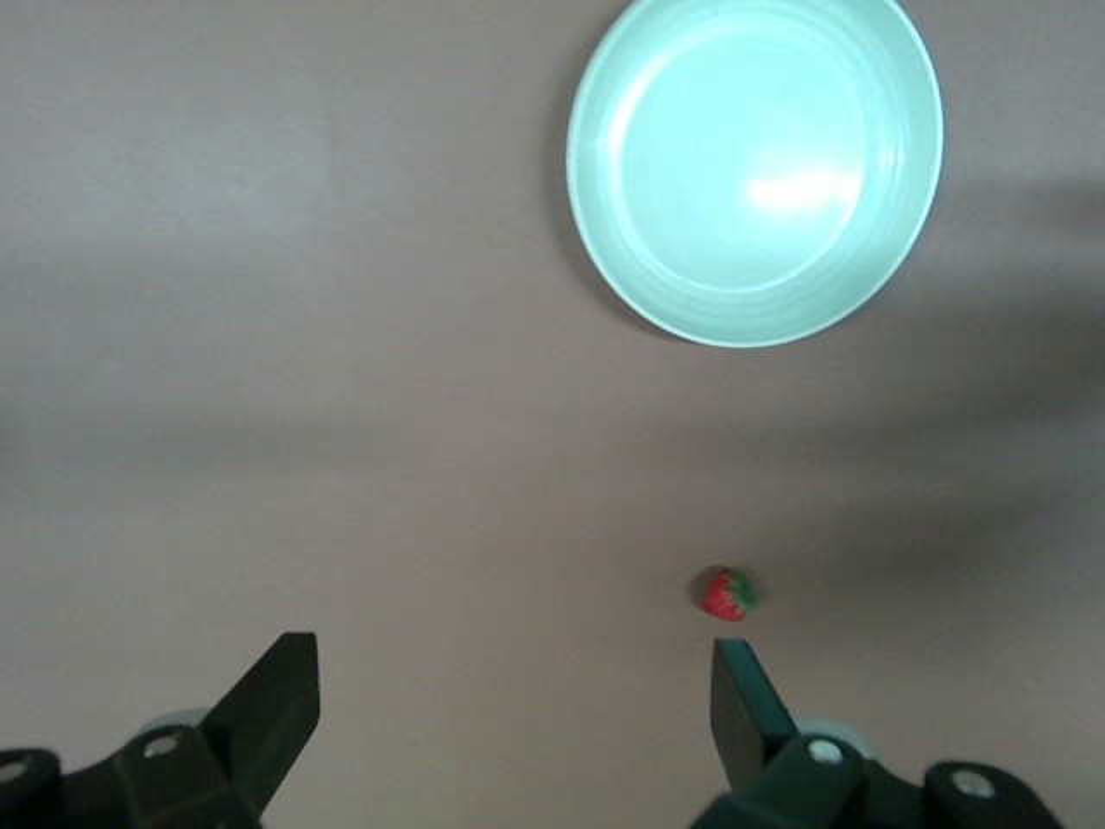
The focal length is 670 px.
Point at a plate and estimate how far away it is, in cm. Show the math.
Position in the image: (757, 139)
Edges: (567, 173), (938, 173)
Size in the image = 938 − 567 = 371 px
Physical size ≈ 19.8 cm
Depth = focal length × physical size / size in the image = 670 × 19.8 / 371 = 35.8 cm
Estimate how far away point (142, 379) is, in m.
0.41
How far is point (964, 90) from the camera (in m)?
0.37
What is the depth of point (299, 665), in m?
0.14
